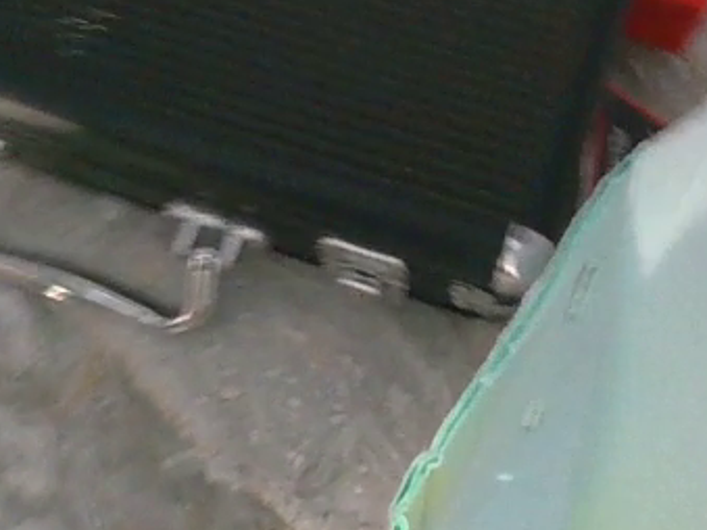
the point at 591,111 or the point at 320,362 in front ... the point at 591,111
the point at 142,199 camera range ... 10.8 inches
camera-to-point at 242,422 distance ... 10.9 inches
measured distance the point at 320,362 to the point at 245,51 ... 4.1 inches
